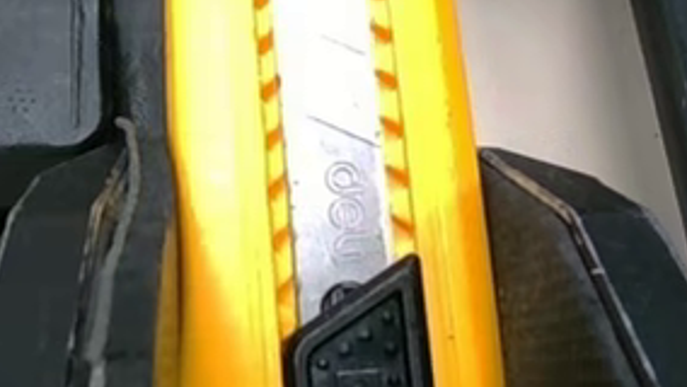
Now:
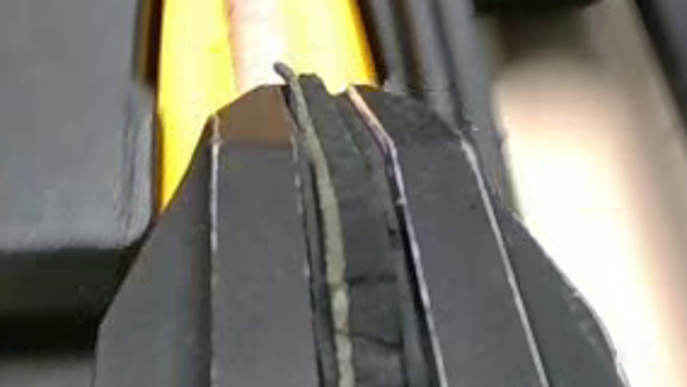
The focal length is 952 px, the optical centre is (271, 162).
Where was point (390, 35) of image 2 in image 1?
out of view
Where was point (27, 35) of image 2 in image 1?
out of view
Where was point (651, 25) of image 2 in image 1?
out of view
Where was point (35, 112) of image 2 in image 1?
out of view
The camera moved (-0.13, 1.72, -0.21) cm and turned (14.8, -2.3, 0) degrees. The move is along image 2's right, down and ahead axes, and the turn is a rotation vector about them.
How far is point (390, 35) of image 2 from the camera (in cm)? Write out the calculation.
In image 1: out of view, so can't triangulate
Depth by eye ≈ 13.2 cm
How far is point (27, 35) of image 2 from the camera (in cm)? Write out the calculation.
In image 1: out of view, so can't triangulate
Depth by eye ≈ 13.1 cm
